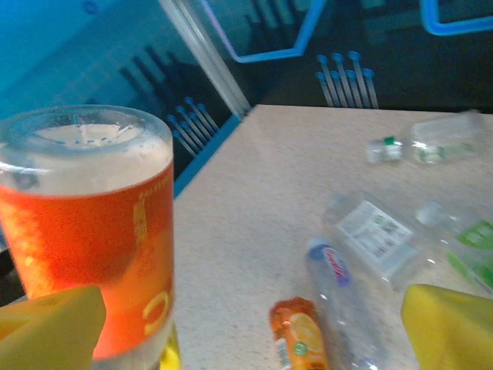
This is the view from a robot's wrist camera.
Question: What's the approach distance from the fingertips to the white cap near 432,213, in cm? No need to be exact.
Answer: 27

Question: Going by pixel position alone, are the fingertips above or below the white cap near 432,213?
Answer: below

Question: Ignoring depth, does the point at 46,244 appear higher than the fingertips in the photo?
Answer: yes

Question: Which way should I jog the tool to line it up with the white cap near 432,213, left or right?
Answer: right

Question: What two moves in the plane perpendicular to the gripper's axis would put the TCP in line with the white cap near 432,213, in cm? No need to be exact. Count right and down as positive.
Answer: [24, 13]

